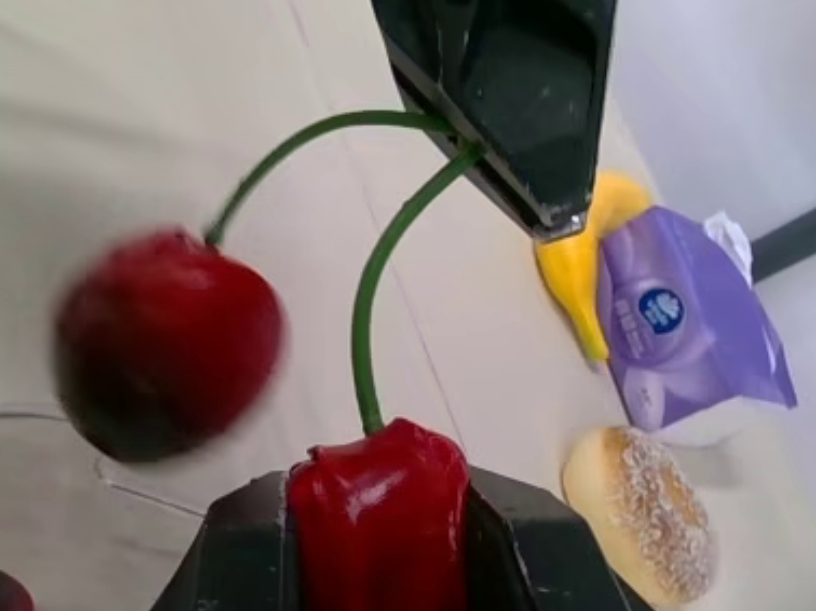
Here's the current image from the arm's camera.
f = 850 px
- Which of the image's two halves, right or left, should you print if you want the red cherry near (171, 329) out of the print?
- right
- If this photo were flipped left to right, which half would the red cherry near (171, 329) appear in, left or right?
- right
